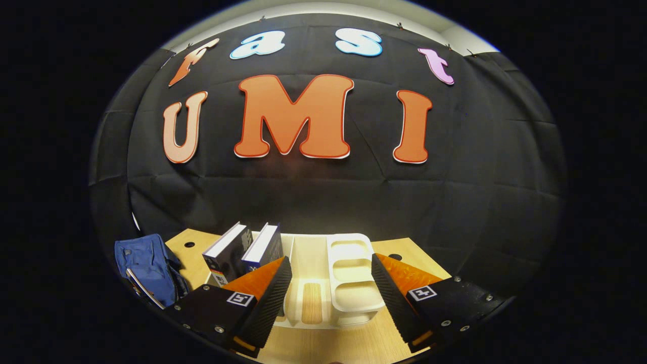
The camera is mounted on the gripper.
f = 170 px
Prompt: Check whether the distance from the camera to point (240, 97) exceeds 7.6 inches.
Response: yep

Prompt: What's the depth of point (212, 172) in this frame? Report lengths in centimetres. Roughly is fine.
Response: 45 centimetres

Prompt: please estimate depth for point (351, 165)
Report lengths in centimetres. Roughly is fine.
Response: 46 centimetres

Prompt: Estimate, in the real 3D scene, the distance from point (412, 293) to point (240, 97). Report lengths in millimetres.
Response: 569 millimetres

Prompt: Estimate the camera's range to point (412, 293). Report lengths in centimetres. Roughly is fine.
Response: 6 centimetres

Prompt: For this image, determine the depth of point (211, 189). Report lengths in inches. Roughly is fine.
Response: 19 inches

